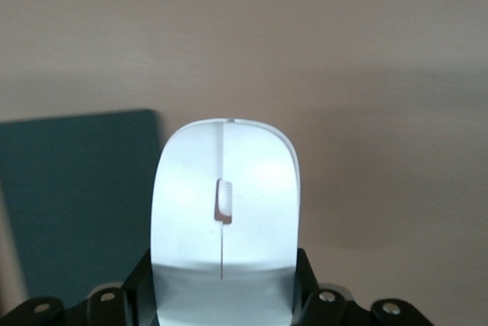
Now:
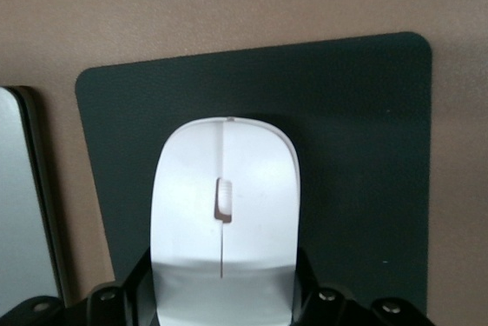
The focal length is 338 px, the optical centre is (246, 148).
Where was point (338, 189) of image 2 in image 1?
[125, 192]
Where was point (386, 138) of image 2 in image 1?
[146, 164]
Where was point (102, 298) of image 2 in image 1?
on the gripper
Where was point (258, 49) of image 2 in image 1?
[77, 117]
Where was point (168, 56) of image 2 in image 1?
[32, 118]
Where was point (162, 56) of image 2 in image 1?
[29, 118]
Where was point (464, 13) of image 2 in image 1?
[176, 100]
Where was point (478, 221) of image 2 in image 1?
hidden
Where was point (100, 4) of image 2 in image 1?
out of view
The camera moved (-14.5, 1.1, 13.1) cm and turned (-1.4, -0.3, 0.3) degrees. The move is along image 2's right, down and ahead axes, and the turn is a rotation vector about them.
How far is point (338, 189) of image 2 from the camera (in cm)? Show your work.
In image 1: (125, 192)
Lens distortion: small
With the camera's turn undone = (125, 192) rotated by (1.4, 0.3, -0.3) degrees = (128, 184)
Disparity in x = 128 − 338 = -210 px
Pixels from centre = 128 − 246 = -118 px
Depth = (focal length × move right − pixels from centre × move ahead) ÷ disparity = (338 × (-14.5) − (-118) × 13.1) ÷ (-210) = (-4901 − (-1545.8)) ÷ (-210) = -3355.2 ÷ (-210) = 16.0 cm
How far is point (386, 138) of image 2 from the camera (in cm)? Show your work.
In image 1: (146, 164)
Lens distortion: small
With the camera's turn undone = (146, 164) rotated by (1.4, 0.3, -0.3) degrees = (148, 156)
Disparity in x = 148 − 386 = -238 px
Pixels from centre = 148 − 246 = -98 px
Depth = (focal length × move right − pixels from centre × move ahead) ÷ disparity = (338 × (-14.5) − (-98) × 13.1) ÷ (-238) = (-4901 − (-1283.8)) ÷ (-238) = -3617.2 ÷ (-238) = 15.2 cm
